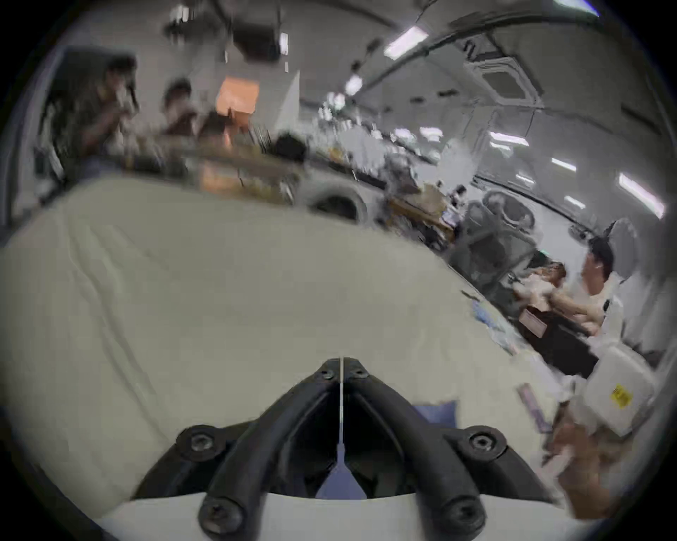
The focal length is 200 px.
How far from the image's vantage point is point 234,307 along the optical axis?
0.302 meters

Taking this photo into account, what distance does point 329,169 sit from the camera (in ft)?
3.737

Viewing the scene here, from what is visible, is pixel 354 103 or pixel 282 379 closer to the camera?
pixel 282 379

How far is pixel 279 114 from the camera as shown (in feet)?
14.203

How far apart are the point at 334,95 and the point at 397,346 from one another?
8.500 m

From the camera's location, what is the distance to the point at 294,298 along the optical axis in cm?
38.0

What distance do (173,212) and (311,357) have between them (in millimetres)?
608

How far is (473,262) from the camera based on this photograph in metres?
1.026

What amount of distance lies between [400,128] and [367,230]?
8.487 meters

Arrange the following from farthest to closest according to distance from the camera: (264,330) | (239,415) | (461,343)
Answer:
(461,343)
(264,330)
(239,415)

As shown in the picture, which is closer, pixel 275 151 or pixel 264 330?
pixel 264 330

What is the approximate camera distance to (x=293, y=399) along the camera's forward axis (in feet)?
0.233

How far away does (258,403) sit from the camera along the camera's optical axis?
0.193 m

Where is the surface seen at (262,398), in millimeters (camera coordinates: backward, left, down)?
(-201, 92, 155)

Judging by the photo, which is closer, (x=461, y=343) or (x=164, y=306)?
(x=164, y=306)

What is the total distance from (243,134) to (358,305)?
50.30 inches

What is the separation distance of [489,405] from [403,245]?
2.919 feet

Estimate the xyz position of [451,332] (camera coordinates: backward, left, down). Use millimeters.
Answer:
(-469, -304, 165)

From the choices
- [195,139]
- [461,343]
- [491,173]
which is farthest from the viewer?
[491,173]

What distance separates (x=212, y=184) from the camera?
4.211ft

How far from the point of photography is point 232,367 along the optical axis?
0.218 meters

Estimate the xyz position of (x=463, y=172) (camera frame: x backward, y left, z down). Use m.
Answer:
(-5.185, -4.023, -3.216)

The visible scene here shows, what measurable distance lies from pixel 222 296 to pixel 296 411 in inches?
12.12
